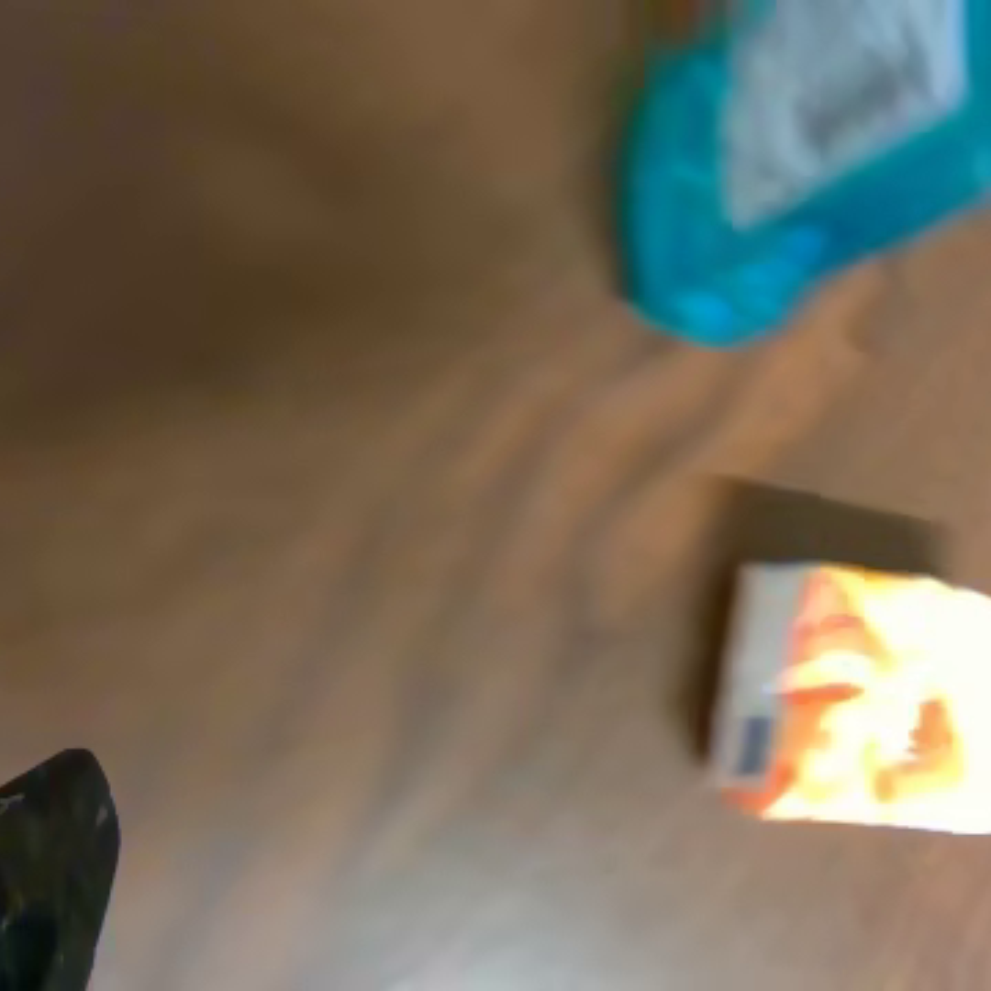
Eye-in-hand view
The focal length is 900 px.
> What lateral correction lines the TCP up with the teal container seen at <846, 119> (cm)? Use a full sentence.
To line the gripper up with the teal container seen at <846, 119>, it needs to move 4.6 cm right.
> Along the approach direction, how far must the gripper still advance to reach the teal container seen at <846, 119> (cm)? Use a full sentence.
Moving straight along its axis, the tool tip reaches the level of the teal container seen at <846, 119> after 7.9 cm.
